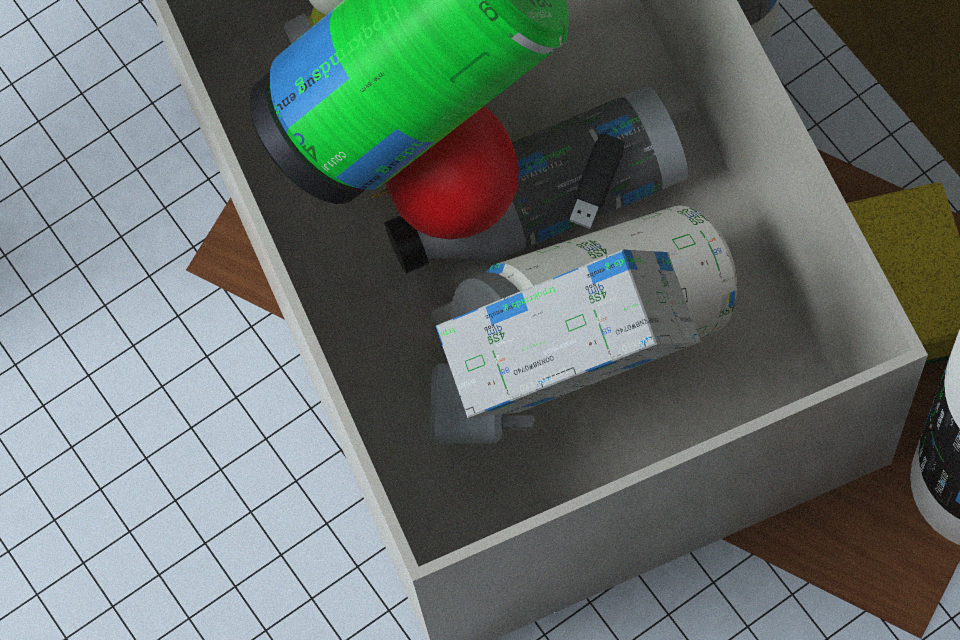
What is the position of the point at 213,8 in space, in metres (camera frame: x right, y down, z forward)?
(-0.146, -0.171, 1.407)

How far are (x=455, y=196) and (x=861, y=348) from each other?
0.217 meters

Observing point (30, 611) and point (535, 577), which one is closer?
point (535, 577)

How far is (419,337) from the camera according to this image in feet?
4.533

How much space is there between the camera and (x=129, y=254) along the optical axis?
4.631 feet

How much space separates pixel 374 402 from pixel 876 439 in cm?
26.9

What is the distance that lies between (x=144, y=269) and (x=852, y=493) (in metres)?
0.402

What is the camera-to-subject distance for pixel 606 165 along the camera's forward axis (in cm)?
134.4

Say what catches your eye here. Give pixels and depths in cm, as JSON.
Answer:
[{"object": "bottle", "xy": [559, 179], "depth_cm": 135.3}, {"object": "jar", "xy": [392, 84], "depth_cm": 120.8}]

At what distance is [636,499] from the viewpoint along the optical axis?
1199 mm

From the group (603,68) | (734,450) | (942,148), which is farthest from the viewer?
(942,148)

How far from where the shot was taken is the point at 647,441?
4.445 feet

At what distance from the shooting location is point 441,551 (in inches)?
52.75

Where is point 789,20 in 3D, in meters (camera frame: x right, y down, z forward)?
(0.174, -0.168, 1.441)

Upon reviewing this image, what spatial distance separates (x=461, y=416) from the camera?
129.7cm

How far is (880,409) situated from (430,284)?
27.5cm

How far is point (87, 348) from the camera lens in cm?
139.3

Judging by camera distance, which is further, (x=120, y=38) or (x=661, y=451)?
(x=120, y=38)
